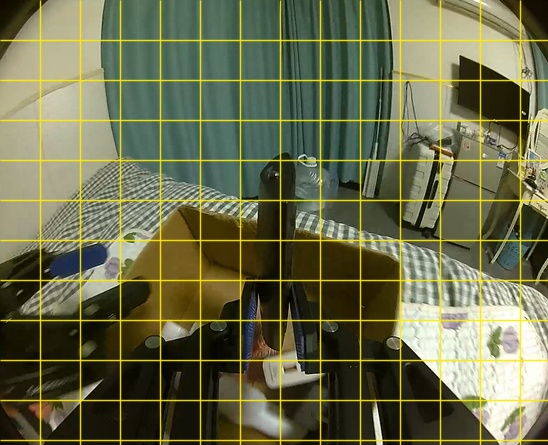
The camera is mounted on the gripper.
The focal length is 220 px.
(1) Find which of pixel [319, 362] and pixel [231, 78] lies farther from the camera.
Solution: pixel [231, 78]
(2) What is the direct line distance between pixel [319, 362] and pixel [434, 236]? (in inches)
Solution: 69.2 inches
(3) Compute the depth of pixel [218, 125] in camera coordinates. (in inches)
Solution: 47.6 inches
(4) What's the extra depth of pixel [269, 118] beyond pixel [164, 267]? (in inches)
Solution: 56.3 inches
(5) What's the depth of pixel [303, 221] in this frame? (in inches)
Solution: 14.0 inches
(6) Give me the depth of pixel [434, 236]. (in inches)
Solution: 52.1 inches
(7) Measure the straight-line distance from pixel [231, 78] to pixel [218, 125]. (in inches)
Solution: 13.7 inches
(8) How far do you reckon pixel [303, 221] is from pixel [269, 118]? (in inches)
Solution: 60.6 inches
